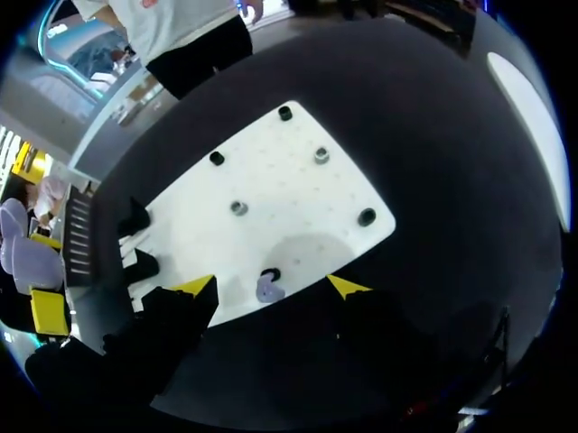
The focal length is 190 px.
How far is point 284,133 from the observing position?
0.167m

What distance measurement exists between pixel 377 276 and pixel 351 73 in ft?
0.718

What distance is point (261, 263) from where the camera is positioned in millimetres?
141

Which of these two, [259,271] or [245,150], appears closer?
[259,271]

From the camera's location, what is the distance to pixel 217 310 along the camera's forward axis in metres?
0.141

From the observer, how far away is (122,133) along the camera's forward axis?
1300 mm

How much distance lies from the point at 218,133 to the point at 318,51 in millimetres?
190

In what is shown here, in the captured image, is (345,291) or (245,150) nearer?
(345,291)

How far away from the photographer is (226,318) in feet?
0.451

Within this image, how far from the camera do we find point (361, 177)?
136 millimetres

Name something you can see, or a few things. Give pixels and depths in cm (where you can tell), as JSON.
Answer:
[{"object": "board", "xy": [298, 194], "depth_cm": 14.7}, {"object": "small lavender earbud", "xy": [268, 290]}]

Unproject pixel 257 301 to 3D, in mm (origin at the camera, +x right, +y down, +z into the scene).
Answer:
(-16, 70, 135)

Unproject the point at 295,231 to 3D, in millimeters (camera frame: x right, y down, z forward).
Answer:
(13, 15, 139)

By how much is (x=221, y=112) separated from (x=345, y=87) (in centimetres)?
15.2

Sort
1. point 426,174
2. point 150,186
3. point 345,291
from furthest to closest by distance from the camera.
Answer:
point 150,186
point 426,174
point 345,291

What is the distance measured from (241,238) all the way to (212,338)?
100 millimetres

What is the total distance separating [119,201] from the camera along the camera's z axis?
0.240m

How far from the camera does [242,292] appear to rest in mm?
139
